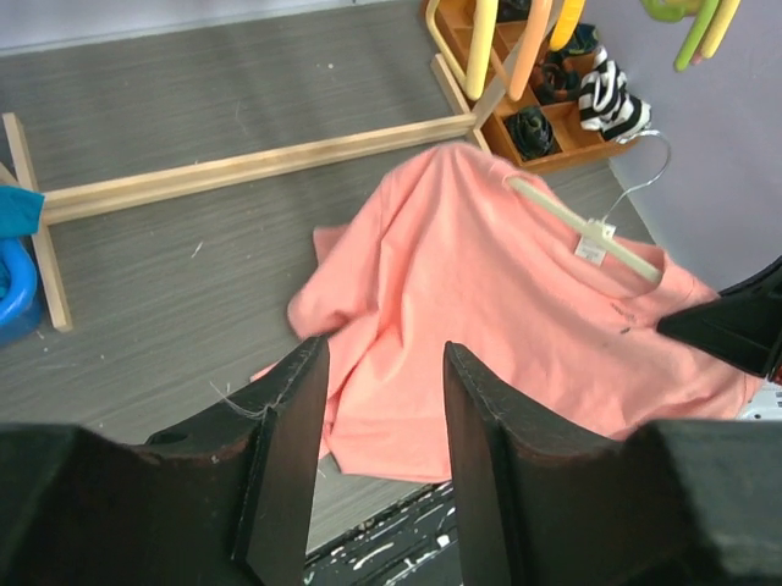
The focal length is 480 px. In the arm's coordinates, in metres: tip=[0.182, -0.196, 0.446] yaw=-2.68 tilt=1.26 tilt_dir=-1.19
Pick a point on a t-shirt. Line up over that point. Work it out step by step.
T-shirt: at (446, 256)
Going straight down, the gripper lands at: (289, 440)
Error right in the picture ~ 0.137 m
Error up in the picture ~ 0.180 m
Picture right, in the arm's axes = (cos(yaw), sin(yaw)) = (cos(-2.68), sin(-2.68)) = (-0.895, -0.445)
Picture up, in the arm's axes = (-sin(yaw), cos(yaw)) = (0.445, -0.895)
Move = error right * picture right + error up * picture up = 0.137 * (-0.895, -0.445) + 0.180 * (0.445, -0.895) = (-0.043, -0.222) m
Goal = tip + move = (0.182, -0.196) + (-0.043, -0.222) = (0.139, -0.418) m
Length of the move = sqrt((-0.043)**2 + (-0.222)**2) = 0.226 m
Lined up before moving (within 0.02 m)? 0.226 >= 0.02, so no
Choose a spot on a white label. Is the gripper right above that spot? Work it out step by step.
White label: at (590, 250)
Going straight down, the gripper lands at: (289, 440)
Error right in the picture ~ 0.233 m
Error up in the picture ~ 0.152 m
Picture right, in the arm's axes = (cos(yaw), sin(yaw)) = (cos(-2.68), sin(-2.68)) = (-0.895, -0.445)
Picture up, in the arm's axes = (-sin(yaw), cos(yaw)) = (0.445, -0.895)
Move = error right * picture right + error up * picture up = 0.233 * (-0.895, -0.445) + 0.152 * (0.445, -0.895) = (-0.141, -0.240) m
Goal = tip + move = (0.182, -0.196) + (-0.141, -0.240) = (0.041, -0.436) m
Length of the move = sqrt((-0.141)**2 + (-0.240)**2) = 0.278 m
Lined up (within 0.02 m)? 0.278 >= 0.02, so no
